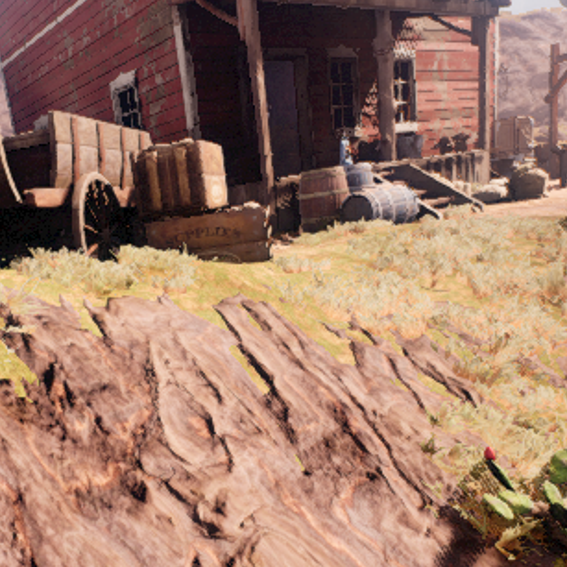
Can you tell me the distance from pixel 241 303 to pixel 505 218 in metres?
4.87

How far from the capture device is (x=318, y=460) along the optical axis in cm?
298

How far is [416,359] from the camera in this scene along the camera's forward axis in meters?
4.21

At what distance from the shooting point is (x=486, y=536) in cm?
298

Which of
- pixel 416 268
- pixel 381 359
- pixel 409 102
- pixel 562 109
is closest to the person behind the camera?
pixel 381 359

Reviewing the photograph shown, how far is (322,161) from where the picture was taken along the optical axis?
13126mm

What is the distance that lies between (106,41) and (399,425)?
11145 millimetres

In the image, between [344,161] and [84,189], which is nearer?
[84,189]

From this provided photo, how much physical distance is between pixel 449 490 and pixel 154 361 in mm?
1688

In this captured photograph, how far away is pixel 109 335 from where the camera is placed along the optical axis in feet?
9.84

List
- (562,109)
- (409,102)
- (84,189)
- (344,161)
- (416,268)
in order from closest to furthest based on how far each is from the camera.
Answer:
(84,189), (416,268), (344,161), (409,102), (562,109)

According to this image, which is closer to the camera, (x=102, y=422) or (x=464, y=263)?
(x=102, y=422)

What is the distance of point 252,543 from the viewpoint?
2.29 meters

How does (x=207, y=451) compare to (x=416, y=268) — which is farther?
(x=416, y=268)

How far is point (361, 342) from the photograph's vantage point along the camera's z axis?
13.7 ft

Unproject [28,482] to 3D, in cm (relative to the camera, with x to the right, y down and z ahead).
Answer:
(-90, 70, 190)

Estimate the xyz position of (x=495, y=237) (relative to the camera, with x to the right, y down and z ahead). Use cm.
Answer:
(202, -39, 651)

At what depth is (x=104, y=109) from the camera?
1267cm

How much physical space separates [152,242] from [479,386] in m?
2.97

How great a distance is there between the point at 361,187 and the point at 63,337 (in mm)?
7238

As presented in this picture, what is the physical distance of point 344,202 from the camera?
8.90 metres

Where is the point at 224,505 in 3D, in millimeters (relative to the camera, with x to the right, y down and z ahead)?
(-248, 939, 2388)

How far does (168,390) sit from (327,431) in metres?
0.94
